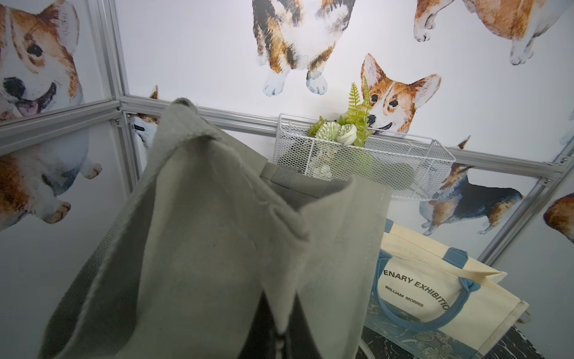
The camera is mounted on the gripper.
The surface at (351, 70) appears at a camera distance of 474 mm.
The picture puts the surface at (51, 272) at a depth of 374 mm.
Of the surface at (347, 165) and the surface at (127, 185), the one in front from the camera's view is the surface at (347, 165).
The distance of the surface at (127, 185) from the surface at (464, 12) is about 894 mm.
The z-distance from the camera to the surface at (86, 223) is 433 mm.
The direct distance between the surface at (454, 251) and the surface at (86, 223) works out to 836 mm.
